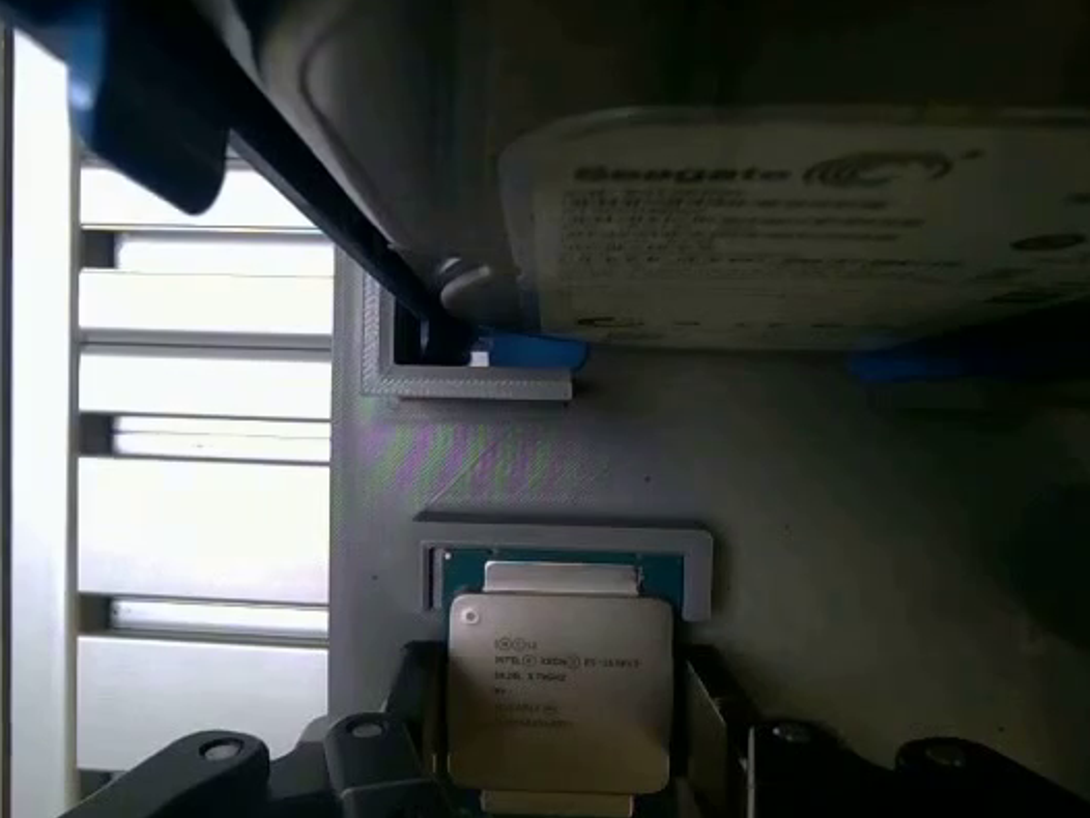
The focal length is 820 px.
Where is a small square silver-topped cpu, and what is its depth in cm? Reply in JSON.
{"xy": [562, 682], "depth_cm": 14.6}
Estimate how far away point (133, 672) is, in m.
0.175
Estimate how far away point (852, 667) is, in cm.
16.0
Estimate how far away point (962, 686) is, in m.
0.159
